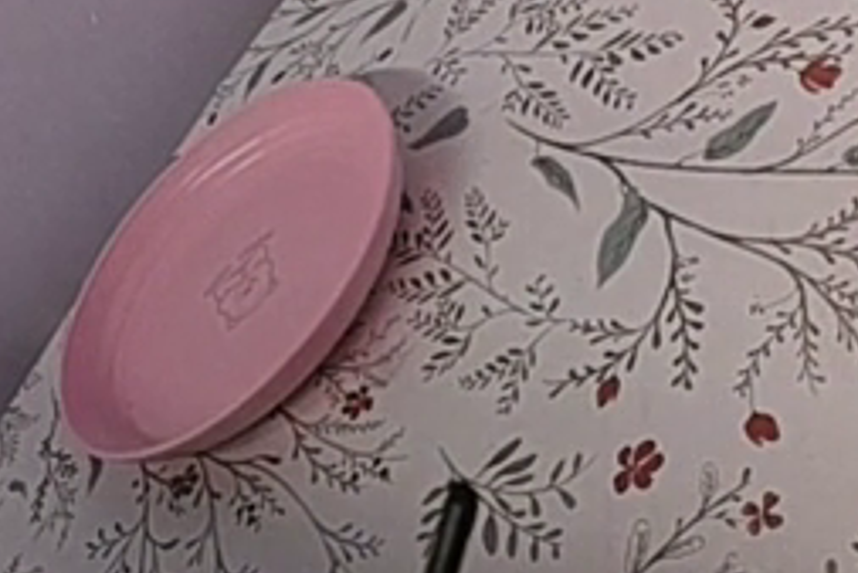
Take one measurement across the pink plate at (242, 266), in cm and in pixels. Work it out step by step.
True size ≈ 19.1 cm
Edges: (78, 433), (388, 124)
Size in pixels = √((388 − 78)² + (433 − 124)²) = 438 px
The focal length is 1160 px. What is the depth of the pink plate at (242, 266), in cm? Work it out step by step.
Distance = focal length × true size ÷ size in pixels = 1160 × 19.1 ÷ 438 = 50.6 cm
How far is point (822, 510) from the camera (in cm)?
28.1
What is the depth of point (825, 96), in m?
0.352
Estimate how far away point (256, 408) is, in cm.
43.3
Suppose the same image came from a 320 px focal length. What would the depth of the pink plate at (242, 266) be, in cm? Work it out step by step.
Distance = focal length × true size ÷ size in pixels = 320 × 19.1 ÷ 438 = 14.0 cm
